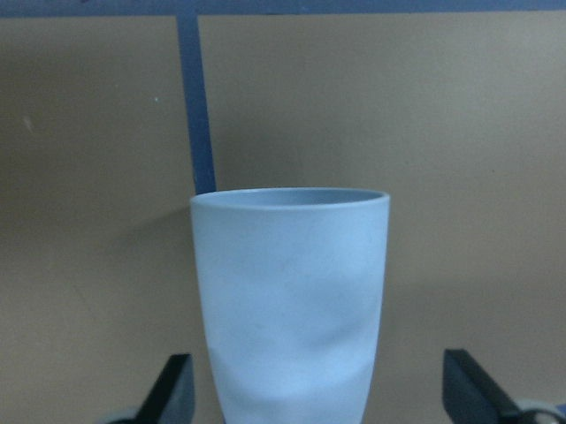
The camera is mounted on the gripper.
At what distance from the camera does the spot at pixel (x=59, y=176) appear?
The image puts the spot at pixel (x=59, y=176) at a depth of 19.0 cm.
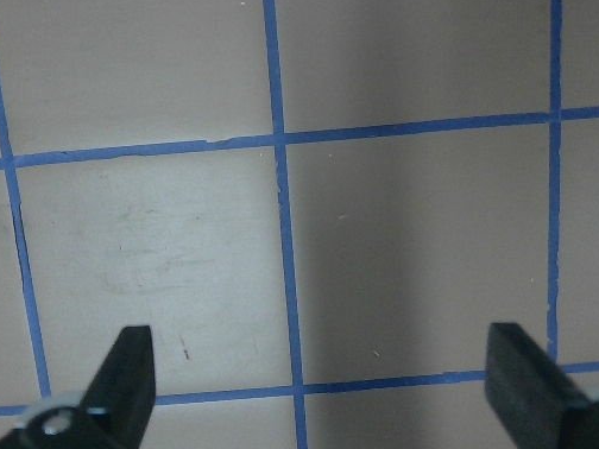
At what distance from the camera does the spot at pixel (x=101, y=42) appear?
The image puts the spot at pixel (x=101, y=42) at a depth of 45.6 cm.
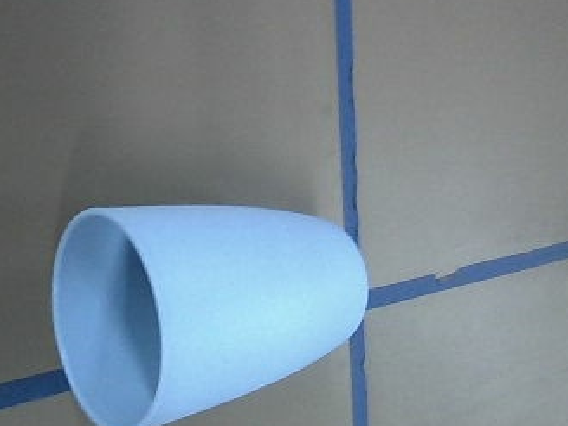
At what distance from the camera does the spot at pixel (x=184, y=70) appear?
The image puts the spot at pixel (x=184, y=70) at a depth of 33.1 cm.
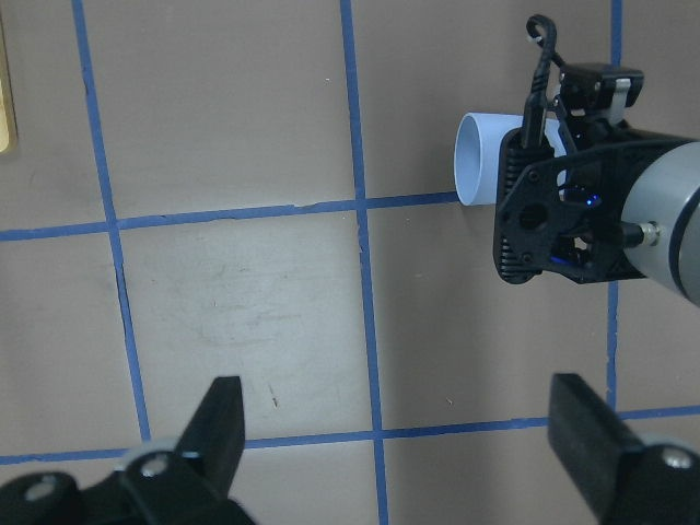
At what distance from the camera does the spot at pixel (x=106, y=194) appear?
The image puts the spot at pixel (x=106, y=194) at a depth of 48.2 cm.
